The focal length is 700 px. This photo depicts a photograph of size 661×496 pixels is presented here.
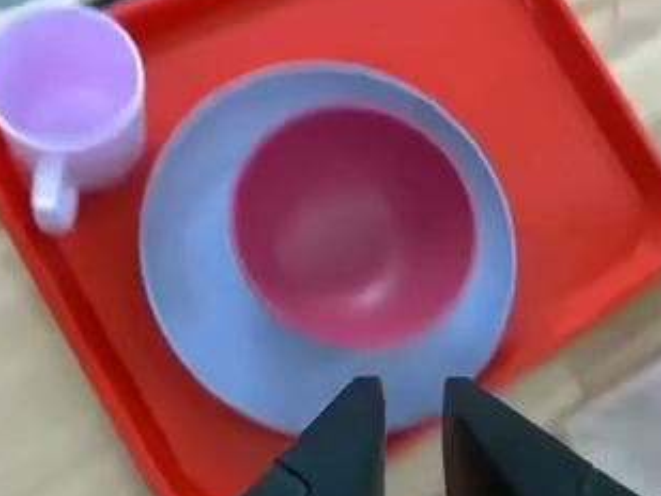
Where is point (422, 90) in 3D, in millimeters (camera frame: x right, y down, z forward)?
(72, -121, 543)

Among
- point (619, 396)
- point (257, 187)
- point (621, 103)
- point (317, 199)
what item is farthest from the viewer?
point (621, 103)

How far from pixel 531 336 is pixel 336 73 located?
235mm

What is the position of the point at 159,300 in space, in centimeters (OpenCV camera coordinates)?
(-10.7, 3.3, 43.9)

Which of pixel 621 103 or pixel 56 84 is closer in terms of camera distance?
pixel 56 84

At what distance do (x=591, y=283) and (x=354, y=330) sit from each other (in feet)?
0.70

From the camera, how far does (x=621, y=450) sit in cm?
49.6

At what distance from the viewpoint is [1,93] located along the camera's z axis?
1.321ft

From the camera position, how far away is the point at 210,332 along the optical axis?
454mm

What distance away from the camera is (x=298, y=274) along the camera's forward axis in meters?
0.46

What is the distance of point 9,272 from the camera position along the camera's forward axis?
446mm

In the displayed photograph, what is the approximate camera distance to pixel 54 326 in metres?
0.44

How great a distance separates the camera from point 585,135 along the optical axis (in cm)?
56.3

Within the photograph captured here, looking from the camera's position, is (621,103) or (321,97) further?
(621,103)

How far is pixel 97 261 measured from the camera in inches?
17.98

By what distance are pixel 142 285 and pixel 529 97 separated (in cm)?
33.6

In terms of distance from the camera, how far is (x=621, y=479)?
1.608ft

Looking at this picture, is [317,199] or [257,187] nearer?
[257,187]

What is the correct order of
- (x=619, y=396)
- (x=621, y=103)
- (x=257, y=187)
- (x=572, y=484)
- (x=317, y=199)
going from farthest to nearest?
(x=621, y=103) > (x=619, y=396) > (x=317, y=199) > (x=257, y=187) > (x=572, y=484)

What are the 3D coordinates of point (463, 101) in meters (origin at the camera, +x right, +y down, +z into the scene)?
(0.104, -0.114, 0.548)

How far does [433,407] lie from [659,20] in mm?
415

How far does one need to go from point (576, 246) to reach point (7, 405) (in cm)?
41.6

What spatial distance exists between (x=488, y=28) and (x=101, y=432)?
16.68 inches
